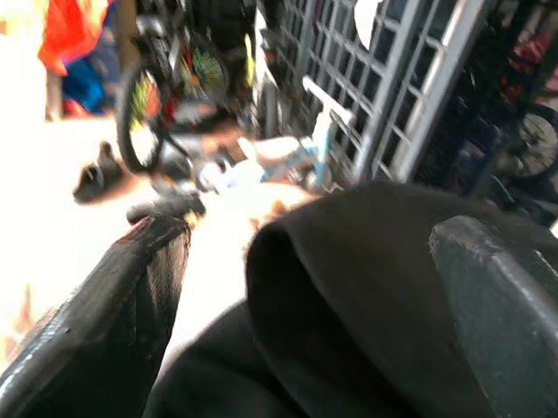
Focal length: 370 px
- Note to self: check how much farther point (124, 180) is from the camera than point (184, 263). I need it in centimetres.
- 113.1 centimetres
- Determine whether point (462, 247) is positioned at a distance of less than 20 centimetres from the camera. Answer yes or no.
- yes
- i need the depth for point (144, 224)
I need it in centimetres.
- 8.8 centimetres
